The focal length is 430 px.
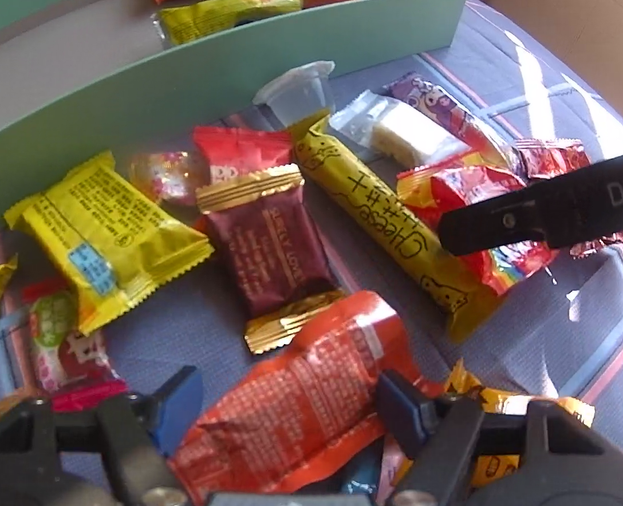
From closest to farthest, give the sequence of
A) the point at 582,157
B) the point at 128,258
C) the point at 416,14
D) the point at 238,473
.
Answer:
1. the point at 238,473
2. the point at 128,258
3. the point at 582,157
4. the point at 416,14

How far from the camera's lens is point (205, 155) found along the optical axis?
19.0cm

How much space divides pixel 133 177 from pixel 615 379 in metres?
0.268

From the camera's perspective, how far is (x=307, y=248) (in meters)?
0.180

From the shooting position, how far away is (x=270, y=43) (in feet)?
0.691

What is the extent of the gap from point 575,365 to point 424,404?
0.124 m

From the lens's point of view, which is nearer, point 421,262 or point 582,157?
point 421,262

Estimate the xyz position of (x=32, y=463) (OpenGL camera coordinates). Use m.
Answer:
(-0.050, -0.037, -0.057)

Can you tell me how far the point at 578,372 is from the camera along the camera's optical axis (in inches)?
6.87

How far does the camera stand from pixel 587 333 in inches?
7.28

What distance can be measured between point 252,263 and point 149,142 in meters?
0.099

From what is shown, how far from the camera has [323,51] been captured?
0.786 ft

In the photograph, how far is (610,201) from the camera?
0.306ft

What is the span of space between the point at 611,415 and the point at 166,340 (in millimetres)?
219

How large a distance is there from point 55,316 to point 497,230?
0.174m

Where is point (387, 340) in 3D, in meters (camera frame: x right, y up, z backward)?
(0.026, -0.029, -0.141)

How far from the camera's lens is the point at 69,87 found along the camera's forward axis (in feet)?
0.791

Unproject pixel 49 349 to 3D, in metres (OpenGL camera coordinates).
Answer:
(-0.105, -0.038, -0.145)

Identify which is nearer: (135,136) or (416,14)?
(135,136)

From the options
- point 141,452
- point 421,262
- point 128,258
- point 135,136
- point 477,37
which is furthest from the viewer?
point 477,37

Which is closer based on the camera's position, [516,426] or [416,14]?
[516,426]

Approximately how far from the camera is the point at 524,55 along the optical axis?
326 mm

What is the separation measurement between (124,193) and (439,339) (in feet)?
0.500
